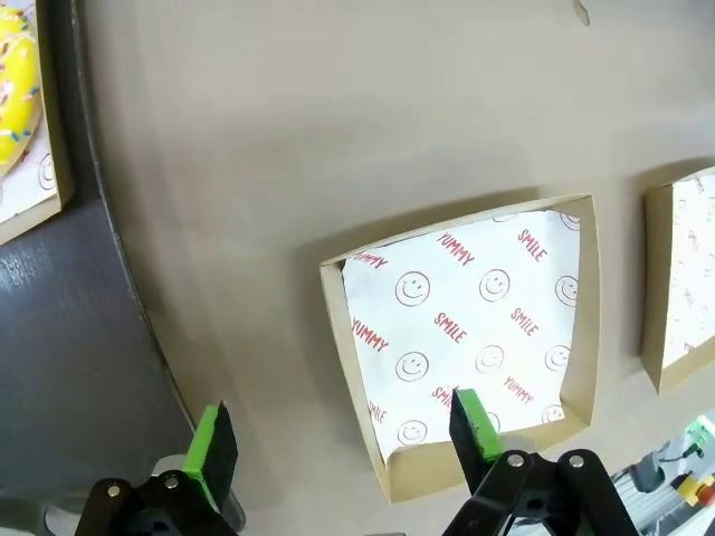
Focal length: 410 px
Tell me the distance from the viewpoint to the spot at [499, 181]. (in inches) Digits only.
7.6

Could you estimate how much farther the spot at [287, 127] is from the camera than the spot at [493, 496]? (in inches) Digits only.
3.8

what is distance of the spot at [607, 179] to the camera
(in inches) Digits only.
7.9

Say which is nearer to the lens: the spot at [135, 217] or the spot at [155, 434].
spot at [135, 217]

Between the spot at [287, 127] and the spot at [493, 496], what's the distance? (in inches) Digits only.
6.4

